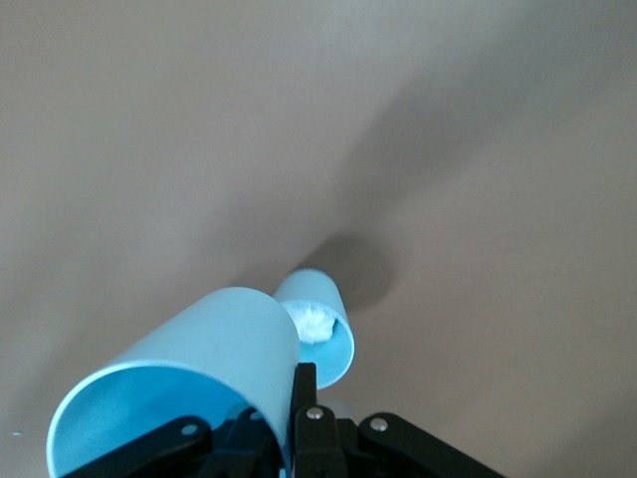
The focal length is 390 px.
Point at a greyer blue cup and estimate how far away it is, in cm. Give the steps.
Pixel: (224, 358)
Endpoints: (79, 382), (292, 381)
Size in pixels = sqrt((292 - 79)^2 + (382 - 381)^2) = 213 px
Physical size ≈ 6.7 cm
Depth = focal length * physical size / size in pixels = 390 * 6.7 / 213 = 12.3 cm
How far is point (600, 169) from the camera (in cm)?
30.7
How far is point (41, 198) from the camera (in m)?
0.332
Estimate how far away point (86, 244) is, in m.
0.344
